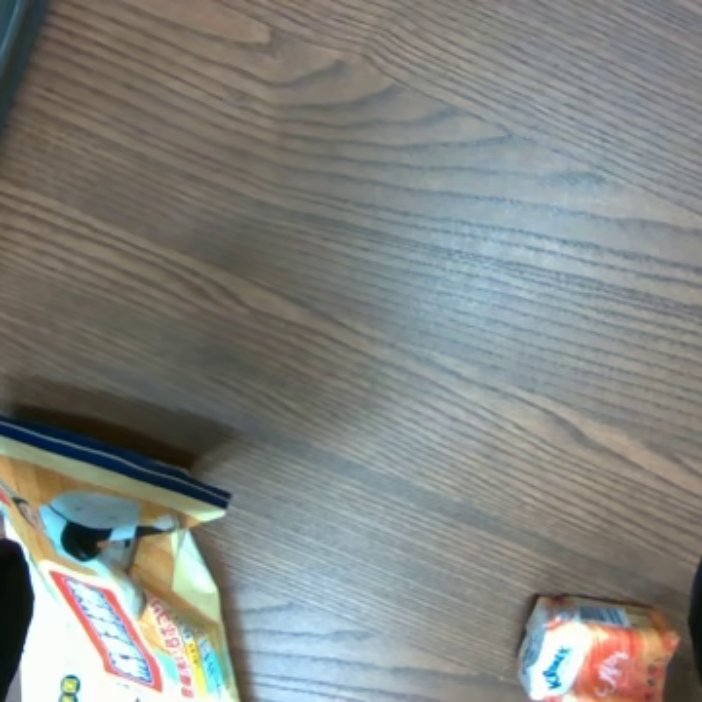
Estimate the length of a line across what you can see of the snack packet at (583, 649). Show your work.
Physical size ≈ 8.2 cm
Edge pixels: (521, 649), (675, 649)
Size in the image = 675 − 521 = 154 px
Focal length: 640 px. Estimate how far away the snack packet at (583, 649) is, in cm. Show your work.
Distance from the camera = focal length × physical size ÷ size in the image = 640 × 8.2 ÷ 154 = 34.1 cm
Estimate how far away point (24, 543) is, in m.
0.314
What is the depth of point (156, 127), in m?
0.323
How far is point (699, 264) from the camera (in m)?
0.336
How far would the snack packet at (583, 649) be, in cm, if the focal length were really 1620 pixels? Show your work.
Distance from the camera = focal length × physical size ÷ size in the image = 1620 × 8.2 ÷ 154 = 86.3 cm
